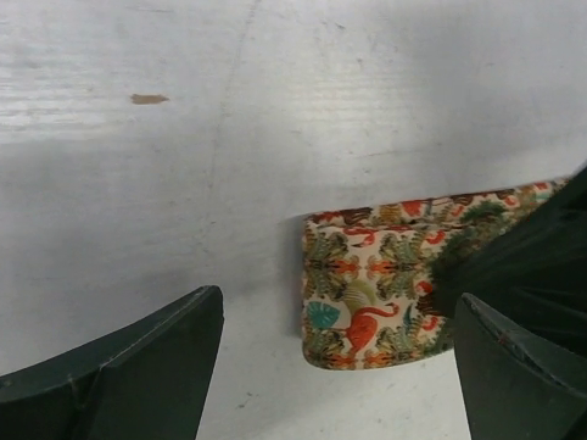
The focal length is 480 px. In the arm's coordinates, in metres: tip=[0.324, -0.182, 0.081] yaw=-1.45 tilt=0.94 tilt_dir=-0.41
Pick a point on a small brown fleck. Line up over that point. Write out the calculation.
Small brown fleck: at (141, 100)
Going straight down, the gripper lands at: (250, 270)
Error right in the image ≈ -0.042 m
Error up in the image ≈ 0.067 m
Image right, in the arm's axes = (cos(yaw), sin(yaw)) = (cos(-1.45), sin(-1.45)) = (0.121, -0.993)
Image up, in the arm's axes = (-sin(yaw), cos(yaw)) = (0.993, 0.121)
Move = error right × image right + error up × image up = -0.042 × (0.121, -0.993) + 0.067 × (0.993, 0.121) = (0.061, 0.050) m
Target = tip + move = (0.324, -0.182) + (0.061, 0.050) = (0.385, -0.132) m
Distance to move = √(0.061² + 0.050²) = 0.079 m
Lined up before moving (within 0.02 m)? 0.079 ≥ 0.02, so no
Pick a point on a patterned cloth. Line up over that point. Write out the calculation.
Patterned cloth: at (369, 256)
Going straight down, the gripper lands at: (250, 270)
Error right in the image ≈ 0.030 m
Error up in the image ≈ 0.009 m
Image right, in the arm's axes = (cos(yaw), sin(yaw)) = (cos(-1.45), sin(-1.45)) = (0.121, -0.993)
Image up, in the arm's axes = (-sin(yaw), cos(yaw)) = (0.993, 0.121)
Move = error right × image right + error up × image up = 0.030 × (0.121, -0.993) + 0.009 × (0.993, 0.121) = (0.013, -0.029) m
Target = tip + move = (0.324, -0.182) + (0.013, -0.029) = (0.337, -0.211) m
Distance to move = √(0.013² + (-0.029)²) = 0.032 m
Lined up before moving (within 0.02 m)? 0.032 ≥ 0.02, so no
